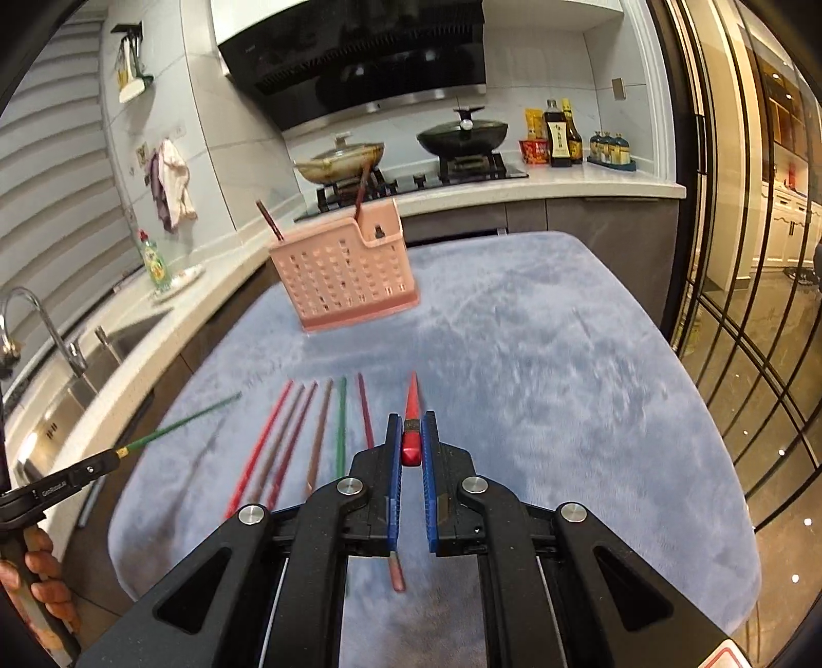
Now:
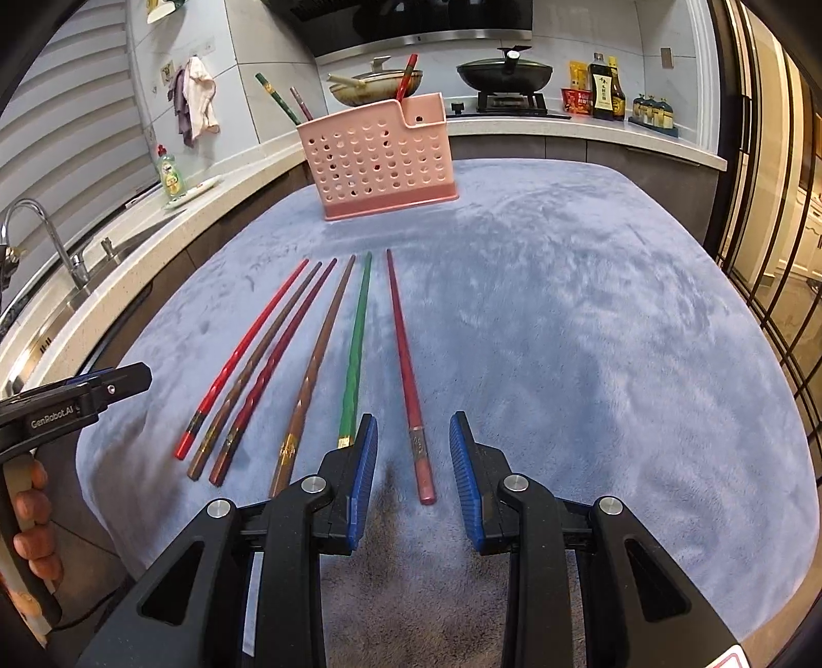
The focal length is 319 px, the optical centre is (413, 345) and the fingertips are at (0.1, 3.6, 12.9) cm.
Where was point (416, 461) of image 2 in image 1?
[390, 563]
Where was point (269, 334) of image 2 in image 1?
[270, 460]
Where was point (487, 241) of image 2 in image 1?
[443, 358]
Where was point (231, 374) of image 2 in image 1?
[244, 494]
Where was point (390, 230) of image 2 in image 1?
[360, 349]
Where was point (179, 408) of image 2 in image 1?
[204, 519]
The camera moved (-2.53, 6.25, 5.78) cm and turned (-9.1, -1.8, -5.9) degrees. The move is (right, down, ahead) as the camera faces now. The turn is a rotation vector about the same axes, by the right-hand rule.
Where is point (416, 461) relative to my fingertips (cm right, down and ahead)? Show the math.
In image 1: (390, 563)
Lens distortion: too large to triangulate
Estimated depth ~ 14.7 cm
Right of the camera ~ 0.2 cm
Down from the camera ~ 5.6 cm
From the fingertips = (right, down, depth) - fingertips = (0.2, 5.6, 14.7) - (0.1, 3.6, 12.9) = (0.1, 2.0, 1.8) cm
Between the fingers? no
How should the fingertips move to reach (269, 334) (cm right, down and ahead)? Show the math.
In image 1: (270, 460)
Lens distortion: too large to triangulate
Estimated depth ~ 24.1 cm
Right of the camera ~ -11.7 cm
Down from the camera ~ -0.9 cm
From the fingertips = (right, down, depth) - fingertips = (-11.7, -0.9, 24.1) - (0.1, 3.6, 12.9) = (-11.8, -4.5, 11.2) cm
Between the fingers? no
